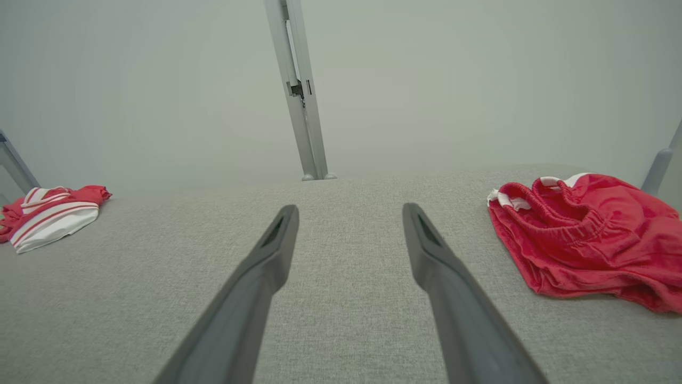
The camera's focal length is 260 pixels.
Between point [427, 182] and point [194, 89], the more distant from the lens is point [194, 89].
The actual distance between point [547, 276] and point [194, 89] is close to 82 cm.
Looking through the camera, point [91, 279] is about 30 cm away.
The depth of point [448, 88] is 64 cm.
For point [203, 23] versus point [176, 248], closer to the camera is point [176, 248].
